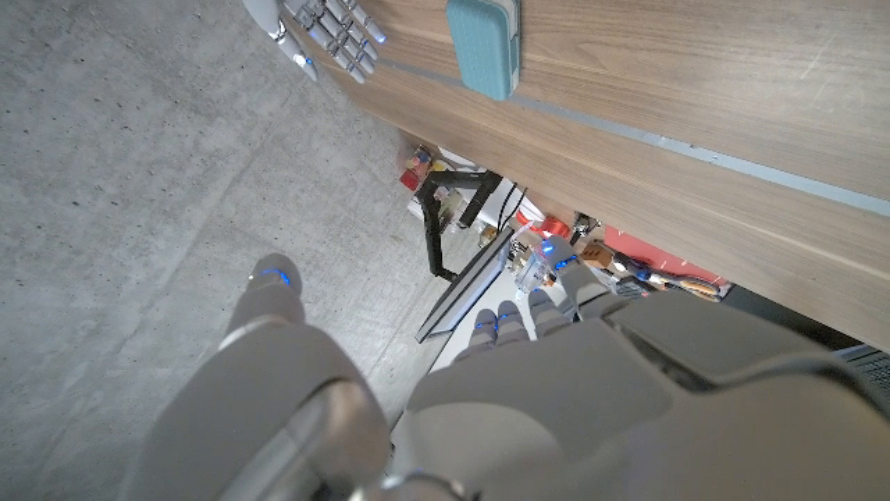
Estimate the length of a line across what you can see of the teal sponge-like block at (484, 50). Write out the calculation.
Real size ≈ 7.7 cm
Endpoints: (455, 50), (519, 50)
Apparent size = 519 - 455 = 64 px
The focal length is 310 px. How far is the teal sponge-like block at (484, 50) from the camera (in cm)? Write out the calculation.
Distance from the camera = focal length · real size / apparent size = 310 · 7.7 / 64 = 37.3 cm
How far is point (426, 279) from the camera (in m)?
1.860
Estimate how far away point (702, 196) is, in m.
0.396
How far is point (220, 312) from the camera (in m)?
1.003
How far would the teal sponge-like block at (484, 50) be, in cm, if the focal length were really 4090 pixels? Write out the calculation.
Distance from the camera = focal length · real size / apparent size = 4090 · 7.7 / 64 = 492.1 cm
